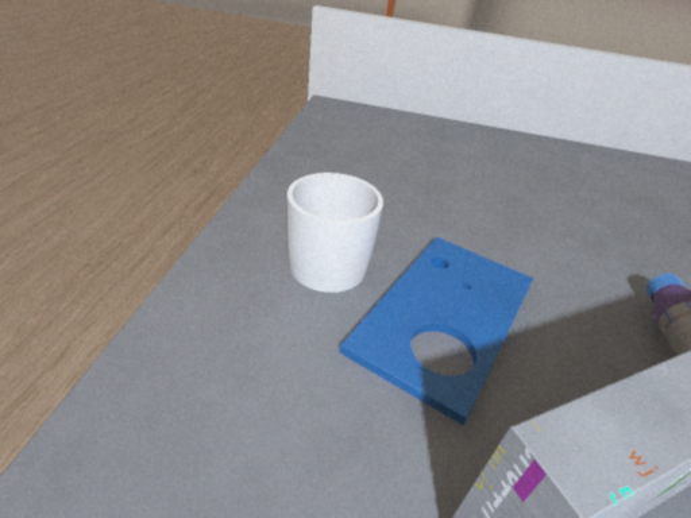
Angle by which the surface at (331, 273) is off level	85°
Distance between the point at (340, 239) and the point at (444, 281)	12 cm
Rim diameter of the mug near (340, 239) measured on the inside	7 cm
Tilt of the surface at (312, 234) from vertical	1°
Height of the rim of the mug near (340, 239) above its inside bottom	7 cm
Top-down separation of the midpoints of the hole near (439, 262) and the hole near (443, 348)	11 cm
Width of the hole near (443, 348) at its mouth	5 cm
